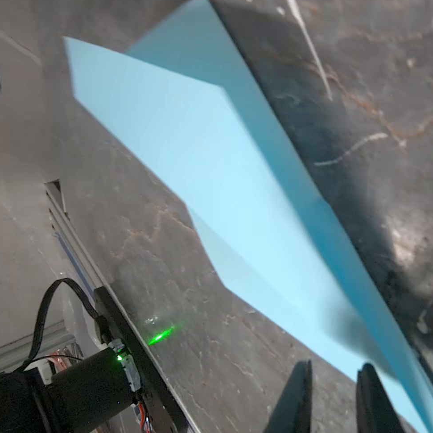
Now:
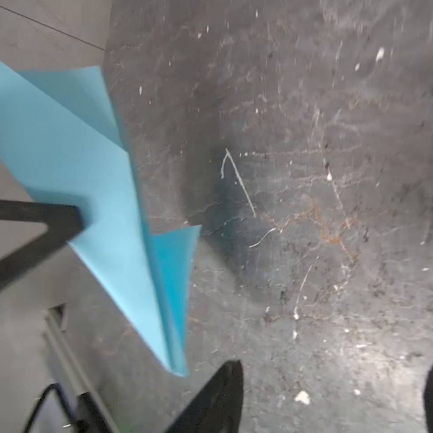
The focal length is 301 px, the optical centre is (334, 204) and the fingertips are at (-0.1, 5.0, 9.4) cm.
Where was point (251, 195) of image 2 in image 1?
[320, 46]
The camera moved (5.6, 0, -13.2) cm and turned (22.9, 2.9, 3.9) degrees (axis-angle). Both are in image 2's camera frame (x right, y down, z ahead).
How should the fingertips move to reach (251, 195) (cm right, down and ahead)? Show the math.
Match in image 1: (320, 46)
Lens distortion: small
Without the rotation = (320, 46) rotated by (-22.9, -2.9, -3.9) degrees = (301, 180)
Disparity in x = 301 - 251 = 50 px
Pixels from centre = 301 - 334 = -33 px
Depth = (focal length * move right - pixels from centre * move ahead) / disparity = (301 * 5.6 - (-33) * (-13.2)) / 50 = (1685.6 - 435.6) / 50 = 1250 / 50 = 25.0 cm
Right of the camera = (x - centre x) * depth / focal length = (251 - 334) * 25.0 / 301 = -6.9 cm
Down from the camera = (y - centre y) * depth / focal length = (195 - 204) * 25.0 / 301 = -0.7 cm
From the fingertips = (right, down, depth) - fingertips = (-6.9, -0.7, 25.0) - (-0.1, 5.0, 9.4) = (-6.8, -5.7, 15.6) cm
Between the fingers? no
